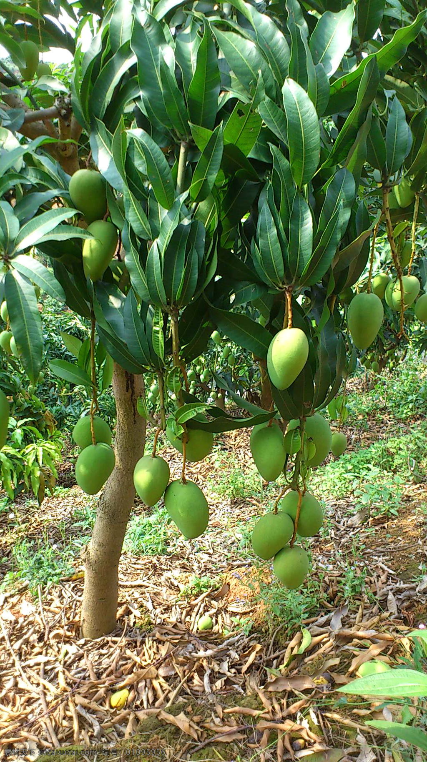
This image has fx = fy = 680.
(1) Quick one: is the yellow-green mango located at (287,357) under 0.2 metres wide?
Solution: Yes
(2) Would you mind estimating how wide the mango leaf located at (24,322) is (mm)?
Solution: Around 51 millimetres
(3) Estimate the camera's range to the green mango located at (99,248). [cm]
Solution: Around 124.7 centimetres
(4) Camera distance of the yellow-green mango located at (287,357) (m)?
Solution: Around 1.140 metres
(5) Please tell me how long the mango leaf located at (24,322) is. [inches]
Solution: Around 7.6 inches
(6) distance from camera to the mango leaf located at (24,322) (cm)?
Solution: Around 115.3 centimetres
